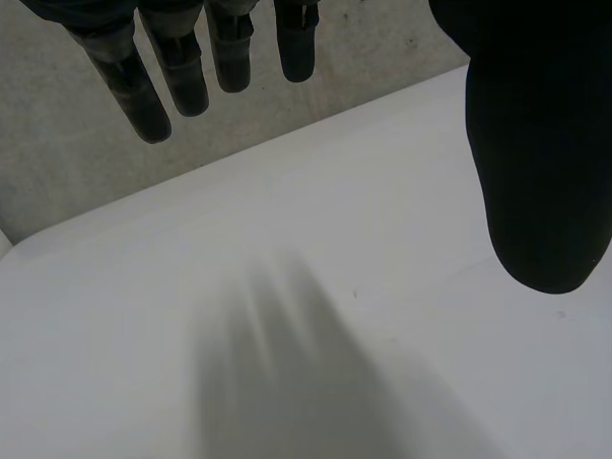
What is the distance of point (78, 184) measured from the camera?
0.668m

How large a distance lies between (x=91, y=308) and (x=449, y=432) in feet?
1.022

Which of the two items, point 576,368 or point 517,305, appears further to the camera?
point 517,305

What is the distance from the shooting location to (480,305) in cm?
21.3

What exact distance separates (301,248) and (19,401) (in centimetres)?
22.1

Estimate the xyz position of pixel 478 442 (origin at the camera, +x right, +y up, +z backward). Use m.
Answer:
(0.066, -0.082, -0.151)

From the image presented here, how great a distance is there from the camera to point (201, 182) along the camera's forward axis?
61.4 centimetres

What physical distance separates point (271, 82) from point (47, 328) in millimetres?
518

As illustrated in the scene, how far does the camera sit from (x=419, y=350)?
0.652 ft

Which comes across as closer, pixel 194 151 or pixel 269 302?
pixel 269 302

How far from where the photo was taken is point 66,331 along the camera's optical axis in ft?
1.075

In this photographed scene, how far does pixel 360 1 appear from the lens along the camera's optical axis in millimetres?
686

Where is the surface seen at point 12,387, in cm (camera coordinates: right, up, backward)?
(-20.8, -11.2, -28.2)

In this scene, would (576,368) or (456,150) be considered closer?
(576,368)

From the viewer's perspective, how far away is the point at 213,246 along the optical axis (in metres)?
0.381

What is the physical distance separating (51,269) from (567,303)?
0.520 m

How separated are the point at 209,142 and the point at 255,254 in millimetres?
421

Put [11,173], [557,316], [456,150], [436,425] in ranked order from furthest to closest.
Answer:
[11,173] → [456,150] → [557,316] → [436,425]

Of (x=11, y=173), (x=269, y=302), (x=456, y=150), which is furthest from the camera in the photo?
(x=11, y=173)

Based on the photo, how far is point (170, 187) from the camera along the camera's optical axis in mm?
654

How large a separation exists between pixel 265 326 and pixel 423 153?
268 millimetres

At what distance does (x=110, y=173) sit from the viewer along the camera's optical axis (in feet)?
2.216

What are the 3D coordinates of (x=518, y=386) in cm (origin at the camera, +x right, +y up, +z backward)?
(9.0, -6.6, -16.6)
